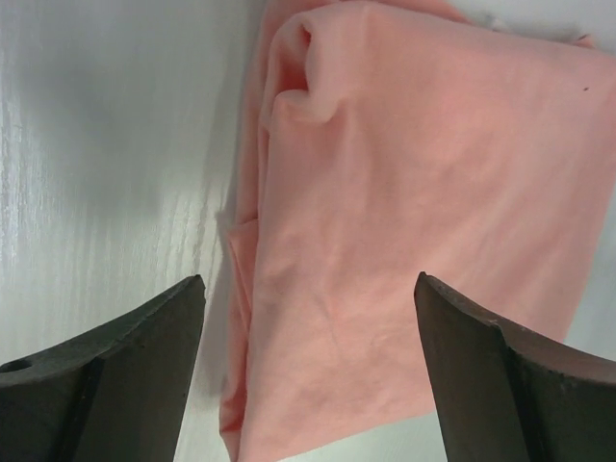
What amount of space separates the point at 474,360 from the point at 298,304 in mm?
94

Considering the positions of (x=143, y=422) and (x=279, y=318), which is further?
(x=279, y=318)

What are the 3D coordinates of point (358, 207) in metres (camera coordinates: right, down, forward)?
(0.022, -0.010, 0.180)

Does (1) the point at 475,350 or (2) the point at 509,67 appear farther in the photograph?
(2) the point at 509,67

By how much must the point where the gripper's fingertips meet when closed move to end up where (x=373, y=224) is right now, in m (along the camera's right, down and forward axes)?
(0.029, -0.022, 0.036)

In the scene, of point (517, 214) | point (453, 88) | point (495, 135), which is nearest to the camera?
point (453, 88)

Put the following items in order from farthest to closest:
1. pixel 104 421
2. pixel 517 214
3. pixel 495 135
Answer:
pixel 517 214 > pixel 495 135 > pixel 104 421

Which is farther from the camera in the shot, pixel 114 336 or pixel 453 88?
pixel 453 88

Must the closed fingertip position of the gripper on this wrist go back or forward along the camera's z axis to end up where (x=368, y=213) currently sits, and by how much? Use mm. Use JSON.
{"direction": "forward", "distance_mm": 33}

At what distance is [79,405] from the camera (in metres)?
0.07

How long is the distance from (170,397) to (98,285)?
0.254 feet

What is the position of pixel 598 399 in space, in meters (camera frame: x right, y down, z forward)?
(0.038, 0.022, 0.053)

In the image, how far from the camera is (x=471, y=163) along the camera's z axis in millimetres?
197

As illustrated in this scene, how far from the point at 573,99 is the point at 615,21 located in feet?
0.23

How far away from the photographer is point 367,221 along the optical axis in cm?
18.4

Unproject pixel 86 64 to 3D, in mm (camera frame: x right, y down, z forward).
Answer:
(-72, -54, 136)

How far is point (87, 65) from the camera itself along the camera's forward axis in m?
0.14

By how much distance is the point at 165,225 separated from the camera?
0.17 m

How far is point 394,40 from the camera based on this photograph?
156mm

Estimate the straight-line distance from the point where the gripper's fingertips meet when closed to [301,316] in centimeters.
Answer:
3.7

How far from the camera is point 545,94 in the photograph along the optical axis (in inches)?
8.01

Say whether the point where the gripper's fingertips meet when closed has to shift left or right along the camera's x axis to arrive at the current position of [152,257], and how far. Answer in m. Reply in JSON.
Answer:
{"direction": "left", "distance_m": 0.066}

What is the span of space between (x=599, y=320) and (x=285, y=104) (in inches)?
17.02

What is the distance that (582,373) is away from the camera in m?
0.06

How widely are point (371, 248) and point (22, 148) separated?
5.40 inches

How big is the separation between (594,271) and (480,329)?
35.1 cm

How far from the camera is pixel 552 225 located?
24.8cm
